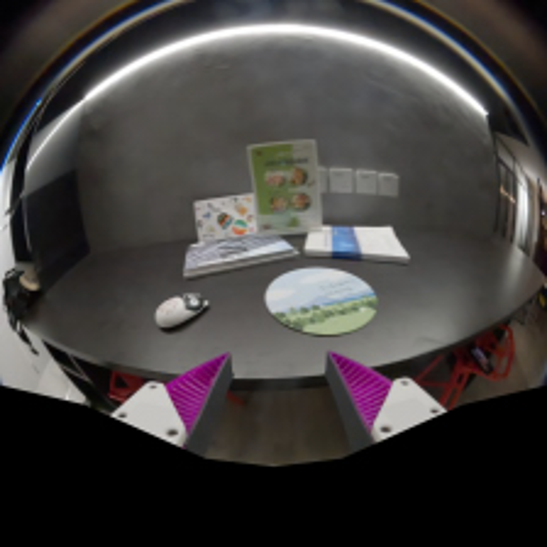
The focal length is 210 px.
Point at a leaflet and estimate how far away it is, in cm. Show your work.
Pixel: (284, 184)
Opposite edges: (255, 190), (319, 184)
Span in pixels = sqrt((319 - 255)^2 + (190 - 184)^2) = 64 px
Actual span ≈ 20.5 cm
Distance from the camera = focal length * actual span / span in pixels = 210 * 20.5 / 64 = 67.3 cm
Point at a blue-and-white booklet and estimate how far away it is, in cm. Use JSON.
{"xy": [360, 242], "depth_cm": 59.4}
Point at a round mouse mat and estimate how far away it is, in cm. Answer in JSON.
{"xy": [321, 301], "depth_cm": 38.7}
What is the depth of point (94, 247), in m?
0.788
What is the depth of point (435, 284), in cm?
40.4
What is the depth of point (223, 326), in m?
0.348
